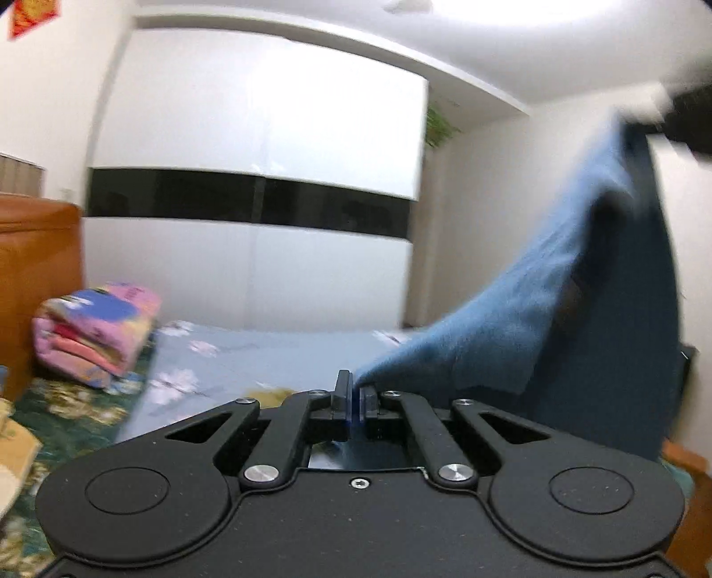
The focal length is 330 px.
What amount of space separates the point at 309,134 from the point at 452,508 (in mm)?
2054

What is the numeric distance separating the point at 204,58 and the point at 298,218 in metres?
1.214

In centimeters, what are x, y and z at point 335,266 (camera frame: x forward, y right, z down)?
(205.7, -16.1, -18.1)

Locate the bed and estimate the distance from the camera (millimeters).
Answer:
(249,351), 1348 millimeters

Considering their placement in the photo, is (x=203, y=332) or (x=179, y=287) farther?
(x=179, y=287)

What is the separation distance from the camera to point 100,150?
4.413ft

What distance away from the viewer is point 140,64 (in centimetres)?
129.8

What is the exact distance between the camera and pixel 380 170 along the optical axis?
80.08 inches

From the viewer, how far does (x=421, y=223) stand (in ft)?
11.769

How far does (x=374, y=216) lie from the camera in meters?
2.090

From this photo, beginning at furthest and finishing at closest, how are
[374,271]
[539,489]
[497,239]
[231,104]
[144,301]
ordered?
1. [497,239]
2. [374,271]
3. [231,104]
4. [144,301]
5. [539,489]

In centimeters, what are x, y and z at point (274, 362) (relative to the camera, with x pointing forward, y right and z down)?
(127.5, -34.7, 26.5)

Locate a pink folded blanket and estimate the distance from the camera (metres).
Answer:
(95, 327), 0.862 metres

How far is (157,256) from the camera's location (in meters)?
1.619

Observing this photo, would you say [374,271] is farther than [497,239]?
No

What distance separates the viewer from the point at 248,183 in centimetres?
175.1

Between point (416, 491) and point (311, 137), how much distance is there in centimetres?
204.8

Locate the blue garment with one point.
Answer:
(556, 311)

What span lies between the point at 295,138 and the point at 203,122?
56.5 centimetres

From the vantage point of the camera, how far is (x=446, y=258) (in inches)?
136.14
